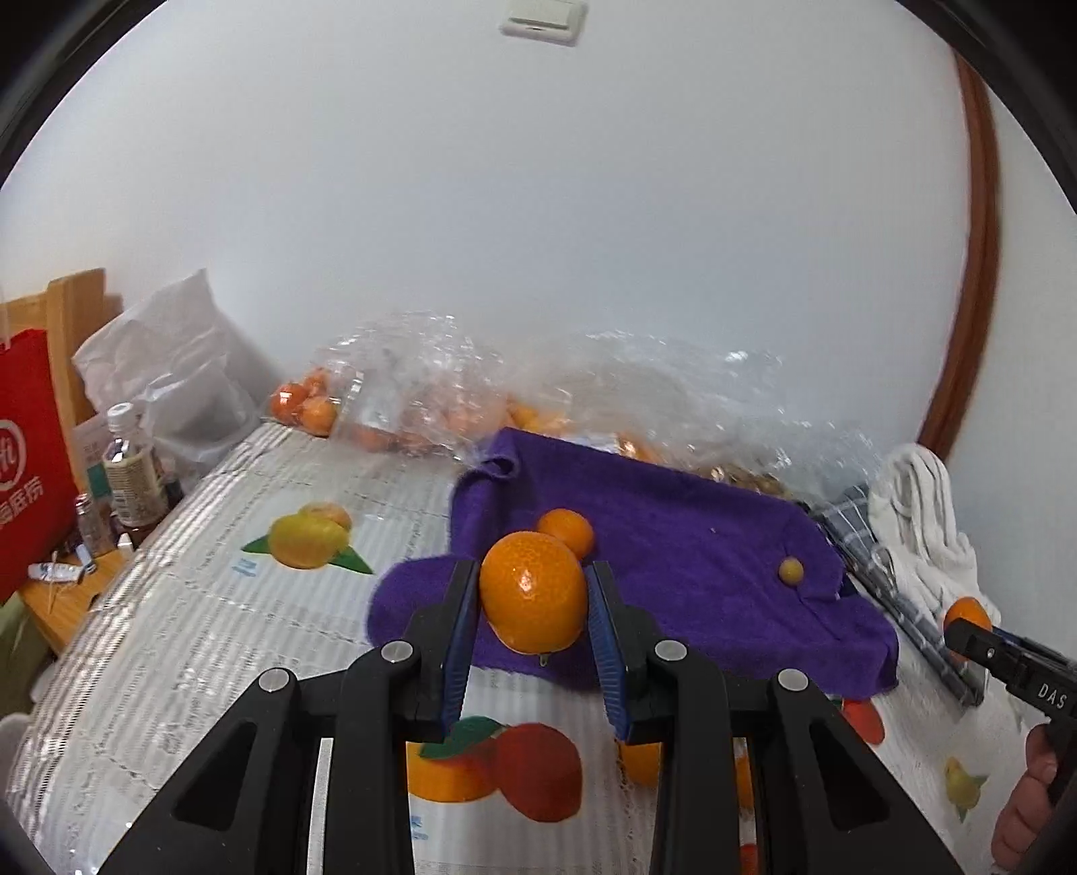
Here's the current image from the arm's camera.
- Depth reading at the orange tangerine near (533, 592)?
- It's about 10.0 centimeters away.
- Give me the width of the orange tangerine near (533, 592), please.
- Probably around 2.8 centimeters.
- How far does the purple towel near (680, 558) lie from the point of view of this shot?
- Maybe 31.0 centimeters.
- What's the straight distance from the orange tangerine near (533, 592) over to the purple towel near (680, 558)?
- Close to 24.3 centimeters.
